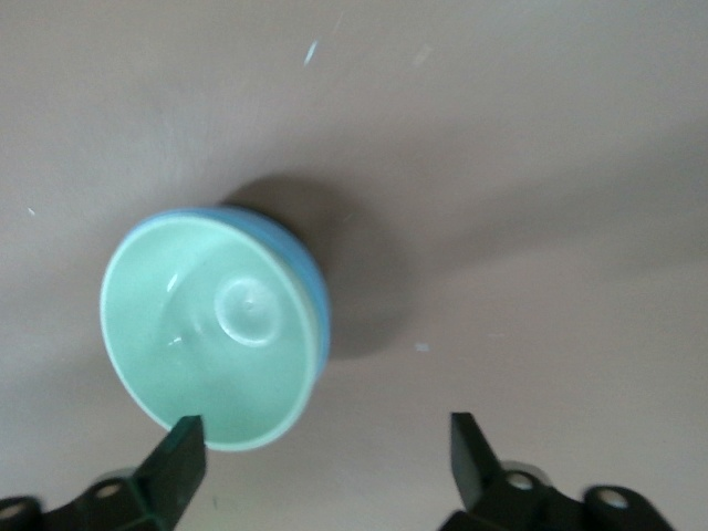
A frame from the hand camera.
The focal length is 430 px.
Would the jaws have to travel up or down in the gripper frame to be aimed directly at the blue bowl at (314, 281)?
up

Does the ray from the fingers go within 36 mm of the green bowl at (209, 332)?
no

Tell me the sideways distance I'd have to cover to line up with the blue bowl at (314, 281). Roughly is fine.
12 mm left

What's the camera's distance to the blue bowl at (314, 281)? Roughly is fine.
approx. 241 mm

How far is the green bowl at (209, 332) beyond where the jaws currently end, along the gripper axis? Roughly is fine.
approx. 115 mm

